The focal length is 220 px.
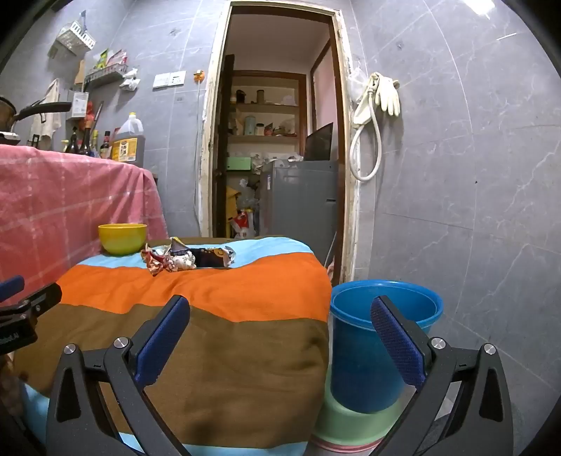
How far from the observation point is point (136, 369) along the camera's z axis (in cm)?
5.6

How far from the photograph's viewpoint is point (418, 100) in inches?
23.63

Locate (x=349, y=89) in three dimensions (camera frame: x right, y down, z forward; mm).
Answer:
(364, -739, 882)

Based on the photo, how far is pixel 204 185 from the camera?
91.8 cm

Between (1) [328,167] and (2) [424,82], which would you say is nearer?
(2) [424,82]

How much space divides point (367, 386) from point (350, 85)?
1.22m

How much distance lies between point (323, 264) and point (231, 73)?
188.7cm

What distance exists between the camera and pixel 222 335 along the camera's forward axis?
0.675 feet

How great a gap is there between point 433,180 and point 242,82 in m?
2.27

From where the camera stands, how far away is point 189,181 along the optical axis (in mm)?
896

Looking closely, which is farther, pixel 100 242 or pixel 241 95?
pixel 241 95

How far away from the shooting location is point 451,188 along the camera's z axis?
1.740 ft

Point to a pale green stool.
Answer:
(351, 421)

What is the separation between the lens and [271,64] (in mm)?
1891

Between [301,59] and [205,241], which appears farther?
[301,59]

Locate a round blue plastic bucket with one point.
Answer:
[375, 339]

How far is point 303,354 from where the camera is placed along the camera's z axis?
0.21 meters

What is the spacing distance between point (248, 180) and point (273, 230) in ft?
2.43

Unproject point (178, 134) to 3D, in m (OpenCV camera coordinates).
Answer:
(-0.460, -0.463, 0.847)
